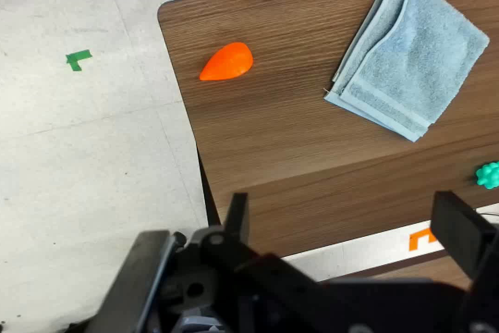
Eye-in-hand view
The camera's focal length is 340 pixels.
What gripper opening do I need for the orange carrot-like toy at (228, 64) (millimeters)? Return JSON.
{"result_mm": 37}
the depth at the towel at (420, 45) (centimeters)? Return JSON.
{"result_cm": 47.2}
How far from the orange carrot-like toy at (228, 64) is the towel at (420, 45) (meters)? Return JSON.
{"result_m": 0.265}
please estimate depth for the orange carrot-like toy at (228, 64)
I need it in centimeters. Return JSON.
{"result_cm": 43.1}
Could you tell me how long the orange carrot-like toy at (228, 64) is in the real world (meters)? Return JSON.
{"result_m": 0.071}
